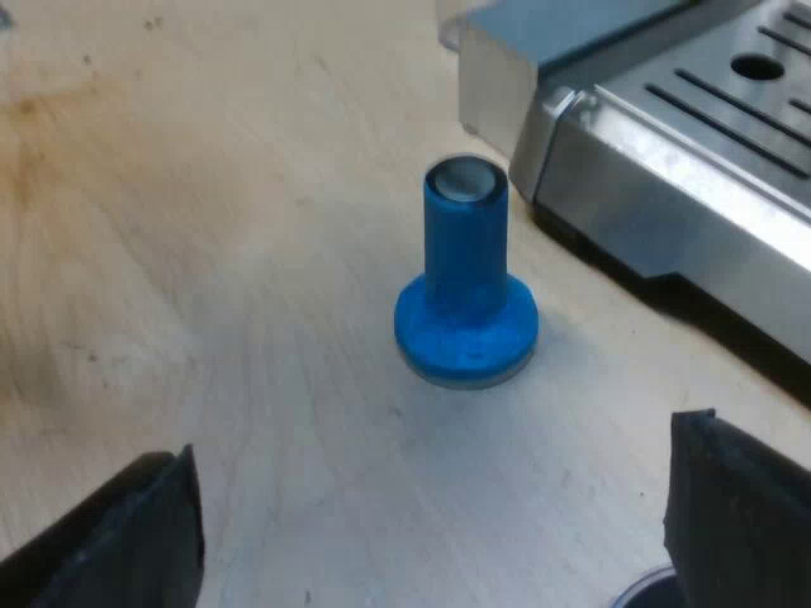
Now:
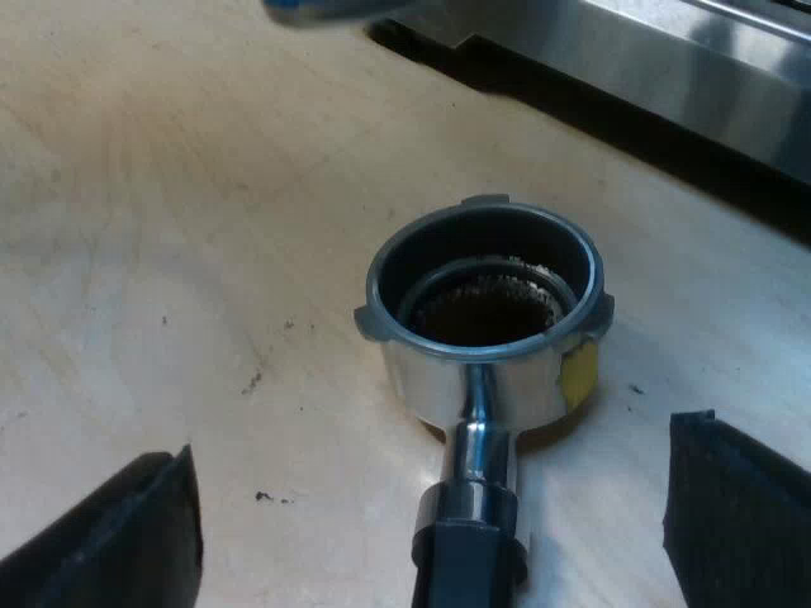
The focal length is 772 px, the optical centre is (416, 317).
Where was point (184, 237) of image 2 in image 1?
[331, 476]
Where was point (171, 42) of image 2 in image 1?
[319, 200]
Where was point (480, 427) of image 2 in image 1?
out of view
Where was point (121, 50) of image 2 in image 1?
[264, 202]
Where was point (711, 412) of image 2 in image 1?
out of view
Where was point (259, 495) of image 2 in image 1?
out of view
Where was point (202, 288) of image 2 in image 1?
[350, 555]
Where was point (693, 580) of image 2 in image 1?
on the gripper
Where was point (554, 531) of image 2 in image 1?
out of view
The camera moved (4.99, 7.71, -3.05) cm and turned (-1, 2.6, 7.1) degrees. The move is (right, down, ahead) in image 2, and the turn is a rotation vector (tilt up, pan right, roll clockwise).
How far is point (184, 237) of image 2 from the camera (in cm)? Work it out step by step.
In image 1: (331, 476)
Lens distortion: small
With the camera's turn undone = (331, 476) rotated by (1, -2.6, -7.1) degrees = (315, 474)
Disparity in y = 474 - 237 = 237 px
Pixels from centre = 474 - 317 = 157 px
Depth = (focal length * move down - pixels from centre * move ahead) / disparity = (772 * 7.71 - 157 * (-3.05)) / 237 = (5952.12 - (-478.85)) / 237 = 6430.97 / 237 = 27.1 cm
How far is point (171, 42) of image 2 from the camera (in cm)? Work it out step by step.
In image 1: (319, 200)
Lens distortion: small
With the camera's turn undone = (319, 200) rotated by (1, -2.6, -7.1) degrees = (268, 201)
Disparity in y = 201 - 42 = 159 px
Pixels from centre = 201 - 317 = -116 px
Depth = (focal length * move down - pixels from centre * move ahead) / disparity = (772 * 7.71 - (-116) * (-3.05)) / 159 = (5952.12 - 353.8) / 159 = 5598.32 / 159 = 35.2 cm
